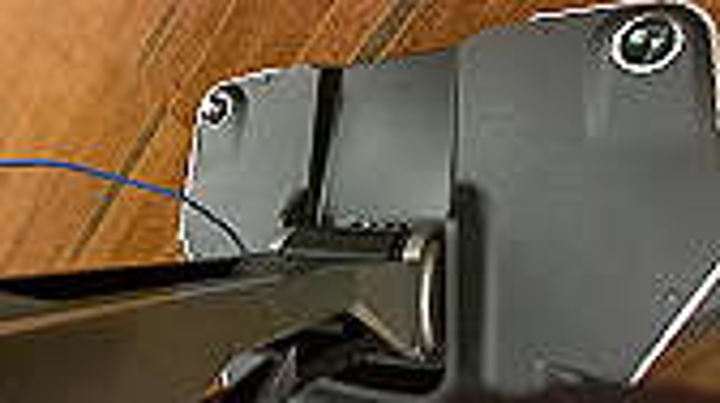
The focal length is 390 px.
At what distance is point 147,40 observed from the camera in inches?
40.73

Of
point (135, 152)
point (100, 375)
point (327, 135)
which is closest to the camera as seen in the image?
point (100, 375)

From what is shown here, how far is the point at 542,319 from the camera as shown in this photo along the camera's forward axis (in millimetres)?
375

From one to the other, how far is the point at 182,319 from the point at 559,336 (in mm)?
348

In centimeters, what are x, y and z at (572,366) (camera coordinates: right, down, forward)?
(19.7, 15.4, 36.0)

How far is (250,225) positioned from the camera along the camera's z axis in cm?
54.3

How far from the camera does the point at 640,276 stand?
354 mm

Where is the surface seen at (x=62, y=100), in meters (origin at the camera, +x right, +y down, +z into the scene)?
(-0.894, -0.302, 1.164)

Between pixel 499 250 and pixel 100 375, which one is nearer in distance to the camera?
pixel 100 375

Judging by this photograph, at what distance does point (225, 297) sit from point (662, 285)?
37.4 cm

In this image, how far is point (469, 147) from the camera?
43.0 centimetres

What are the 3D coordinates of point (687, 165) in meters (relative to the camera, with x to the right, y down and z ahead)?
(0.296, -0.033, 0.351)

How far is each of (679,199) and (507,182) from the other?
0.15 metres

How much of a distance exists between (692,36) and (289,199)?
0.46 metres

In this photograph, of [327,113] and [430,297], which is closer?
[430,297]

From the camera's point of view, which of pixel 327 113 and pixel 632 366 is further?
pixel 327 113

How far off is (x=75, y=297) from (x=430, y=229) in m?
0.28

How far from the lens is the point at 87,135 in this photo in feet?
3.57

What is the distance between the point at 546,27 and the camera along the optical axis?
16.53 inches

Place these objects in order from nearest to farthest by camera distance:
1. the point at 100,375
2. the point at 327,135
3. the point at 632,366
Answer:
the point at 100,375 → the point at 632,366 → the point at 327,135

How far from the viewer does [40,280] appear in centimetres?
19.4

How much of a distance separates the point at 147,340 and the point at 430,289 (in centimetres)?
25.0

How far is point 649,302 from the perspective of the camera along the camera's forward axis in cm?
34.7
